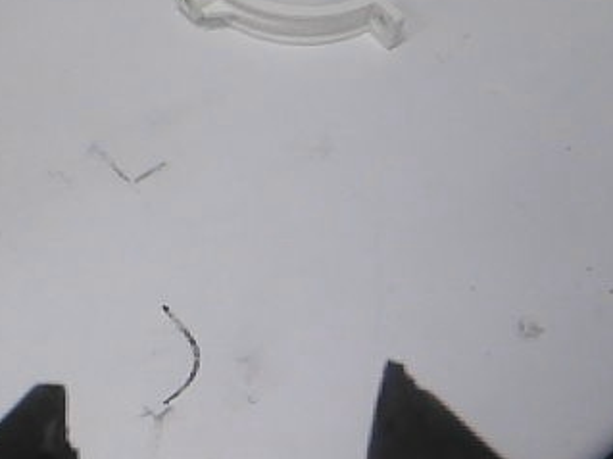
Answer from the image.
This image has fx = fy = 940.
**i need the depth for the spot at 164,221
(A) 62.8 cm
(B) 40.2 cm
(C) 16.5 cm
(D) 25.7 cm**
B

**What depth does the camera see the spot at 256,52 at?
(A) 45.3 cm
(B) 85.6 cm**
A

**How far is the spot at 452,48 beyond the spot at 52,417 as seen from the camera?
(A) 9.6 cm
(B) 14.9 cm
(C) 23.1 cm
(D) 35.8 cm**
D

**Report the depth value at the spot at 25,10.
(A) 24.8 cm
(B) 45.1 cm
(C) 13.6 cm**
B

